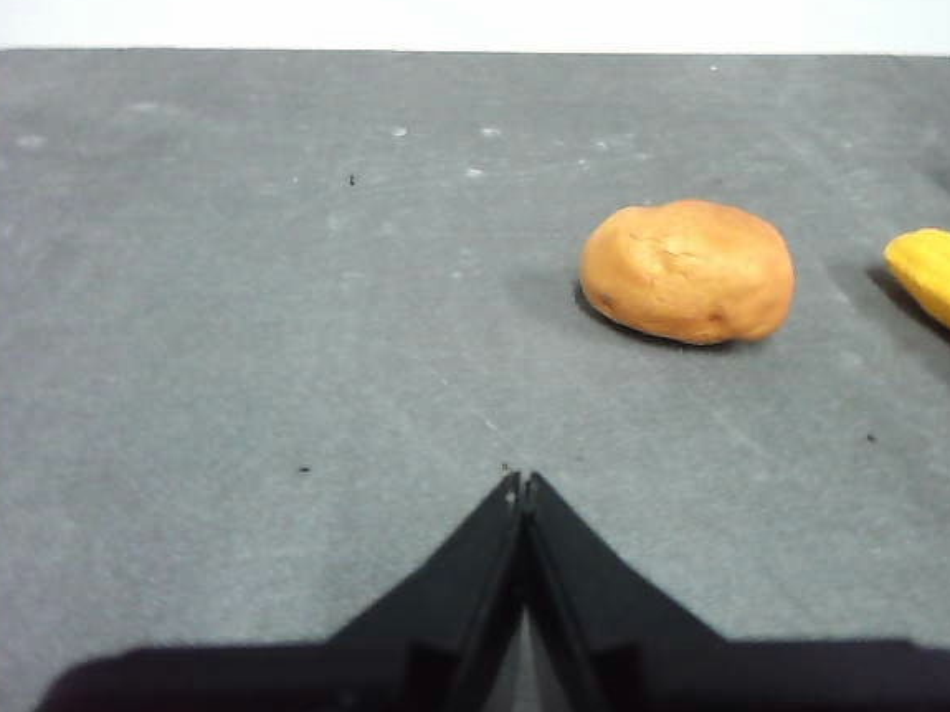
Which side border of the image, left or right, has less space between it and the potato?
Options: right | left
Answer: right
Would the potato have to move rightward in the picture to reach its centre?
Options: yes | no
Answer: no
